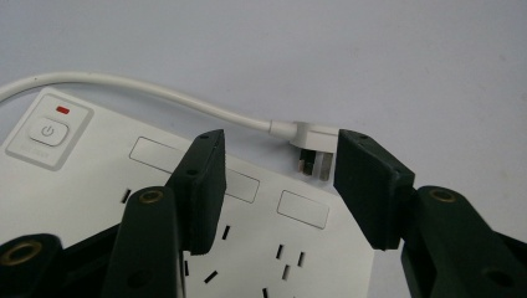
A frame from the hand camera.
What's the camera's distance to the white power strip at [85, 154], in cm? 14.5 centimetres.
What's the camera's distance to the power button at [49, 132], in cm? 14.3 centimetres.
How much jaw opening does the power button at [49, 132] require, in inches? 0.7 inches.
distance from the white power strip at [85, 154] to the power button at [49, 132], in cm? 2.2 centimetres.
